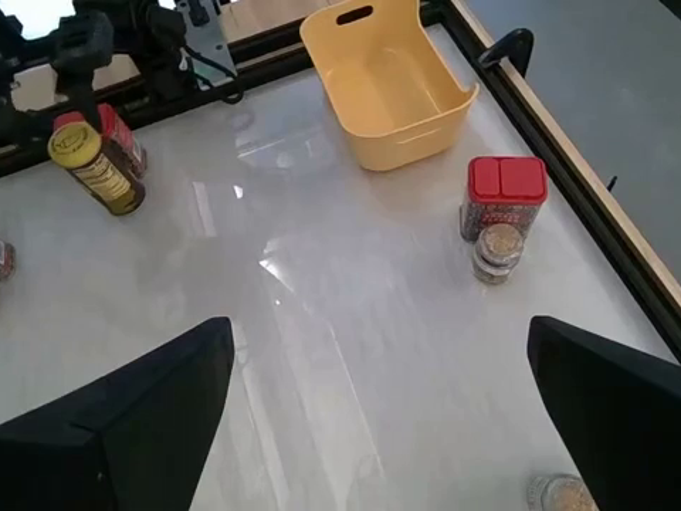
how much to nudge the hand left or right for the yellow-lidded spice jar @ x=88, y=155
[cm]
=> Should be 26.1 cm to the left.
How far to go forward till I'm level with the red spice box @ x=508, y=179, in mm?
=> Estimated 305 mm.
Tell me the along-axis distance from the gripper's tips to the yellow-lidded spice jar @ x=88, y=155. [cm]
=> 36.4 cm in the pointing direction.
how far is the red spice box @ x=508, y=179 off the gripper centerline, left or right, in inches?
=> Probably 5.4 in to the right.
